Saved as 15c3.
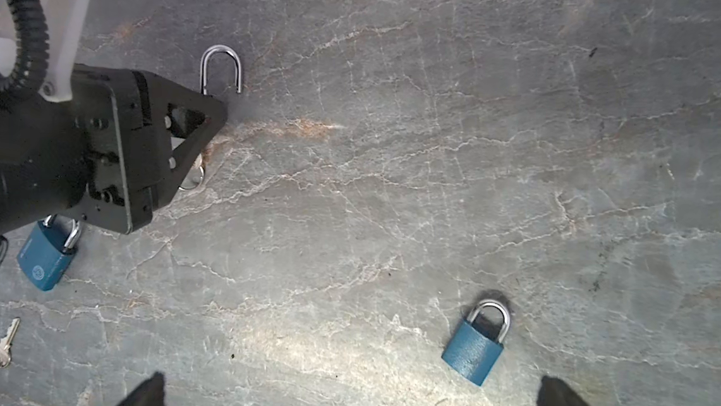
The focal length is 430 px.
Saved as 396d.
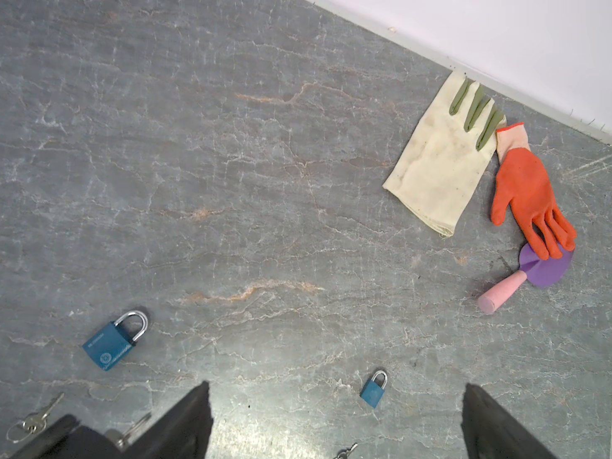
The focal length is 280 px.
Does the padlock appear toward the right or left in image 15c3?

Right.

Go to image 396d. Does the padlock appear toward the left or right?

Left.

